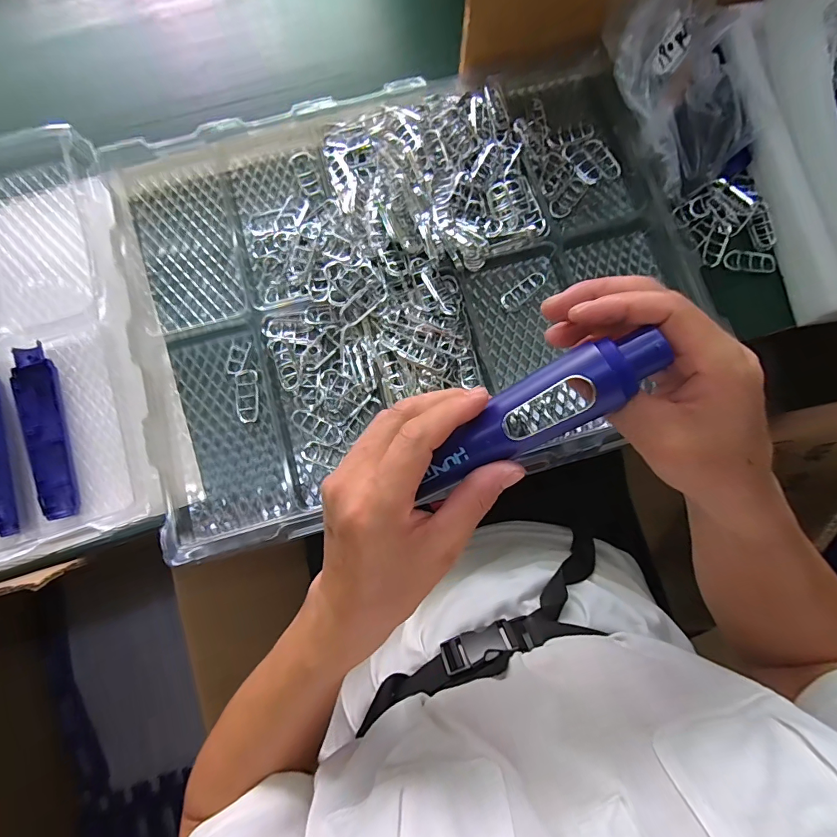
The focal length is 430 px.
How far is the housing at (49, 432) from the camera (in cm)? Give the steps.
Opposite edges: (27, 348), (65, 518)
Physical size ~ 16.2 cm
Apparent size = sqrt((65 - 27)**2 + (518 - 348)**2) = 174 px
Depth = focal length * physical size / apparent size = 430 * 16.2 / 174 = 40.0 cm
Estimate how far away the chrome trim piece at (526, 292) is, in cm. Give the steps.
Opposite edges: (502, 308), (545, 274)
Physical size ~ 5.6 cm
Apparent size = sqrt((545 - 502)**2 + (308 - 274)**2) = 55 px
Depth = focal length * physical size / apparent size = 430 * 5.6 / 55 = 43.8 cm
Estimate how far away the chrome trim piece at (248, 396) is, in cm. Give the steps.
Opposite edges: (246, 369), (249, 424)
Physical size ~ 5.4 cm
Apparent size = sqrt((249 - 246)**2 + (424 - 369)**2) = 55 px
Depth = focal length * physical size / apparent size = 430 * 5.4 / 55 = 42.2 cm
